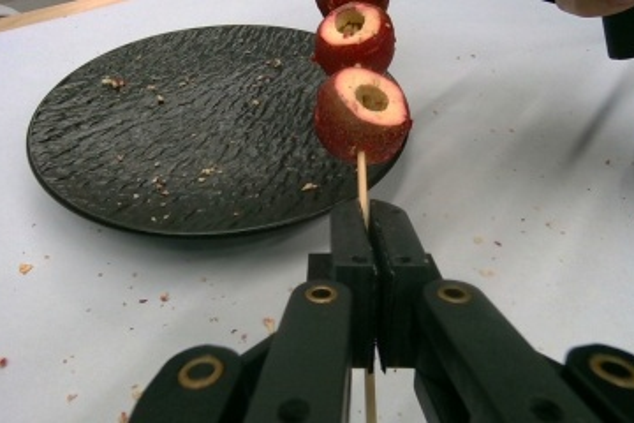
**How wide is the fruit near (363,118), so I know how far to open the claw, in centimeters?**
2.4 cm.

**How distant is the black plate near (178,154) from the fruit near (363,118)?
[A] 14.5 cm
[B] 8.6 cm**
A

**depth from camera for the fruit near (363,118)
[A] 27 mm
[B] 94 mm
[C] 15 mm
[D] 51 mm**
B

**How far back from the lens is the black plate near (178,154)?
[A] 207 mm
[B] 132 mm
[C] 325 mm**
A

